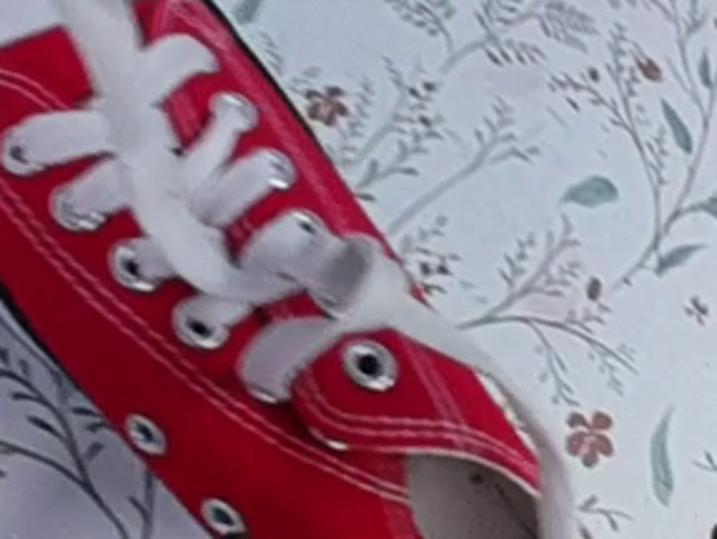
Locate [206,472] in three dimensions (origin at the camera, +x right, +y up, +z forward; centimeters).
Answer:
(-2.8, -3.7, 15.0)

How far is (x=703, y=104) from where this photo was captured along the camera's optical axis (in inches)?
12.50

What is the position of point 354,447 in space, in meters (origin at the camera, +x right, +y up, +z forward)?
(-0.001, -0.032, 0.154)

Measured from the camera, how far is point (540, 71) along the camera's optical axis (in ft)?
0.936

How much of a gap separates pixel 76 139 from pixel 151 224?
0.074 ft

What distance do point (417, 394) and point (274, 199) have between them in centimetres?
4.7

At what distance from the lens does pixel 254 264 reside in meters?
0.159

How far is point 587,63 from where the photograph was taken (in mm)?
298

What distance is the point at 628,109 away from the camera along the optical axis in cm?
29.7

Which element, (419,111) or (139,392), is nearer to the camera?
(139,392)

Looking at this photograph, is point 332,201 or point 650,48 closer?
point 332,201

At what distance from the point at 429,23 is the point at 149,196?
0.479 ft

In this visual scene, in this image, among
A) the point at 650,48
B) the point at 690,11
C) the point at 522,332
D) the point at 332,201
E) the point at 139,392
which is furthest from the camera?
the point at 690,11

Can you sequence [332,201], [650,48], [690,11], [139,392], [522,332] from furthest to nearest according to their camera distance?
[690,11], [650,48], [522,332], [332,201], [139,392]

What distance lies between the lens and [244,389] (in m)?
0.154

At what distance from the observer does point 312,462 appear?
0.499 ft

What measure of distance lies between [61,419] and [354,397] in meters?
0.076

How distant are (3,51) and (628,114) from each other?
0.719 feet

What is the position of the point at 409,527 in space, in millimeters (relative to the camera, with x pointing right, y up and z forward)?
(8, -46, 149)

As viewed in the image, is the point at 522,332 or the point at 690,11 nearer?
the point at 522,332

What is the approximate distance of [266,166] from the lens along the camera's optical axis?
0.169m

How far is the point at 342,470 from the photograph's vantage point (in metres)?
0.153

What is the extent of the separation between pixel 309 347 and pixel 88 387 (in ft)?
0.166
